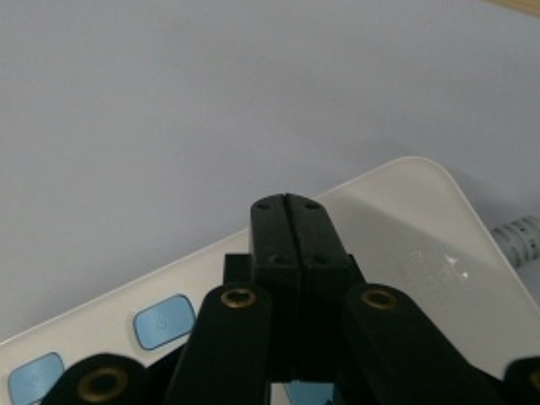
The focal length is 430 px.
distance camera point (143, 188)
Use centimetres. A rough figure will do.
16 centimetres.
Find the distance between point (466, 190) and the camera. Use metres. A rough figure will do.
0.15 metres.
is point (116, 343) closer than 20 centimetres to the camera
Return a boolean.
True
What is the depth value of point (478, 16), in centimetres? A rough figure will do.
17 centimetres.
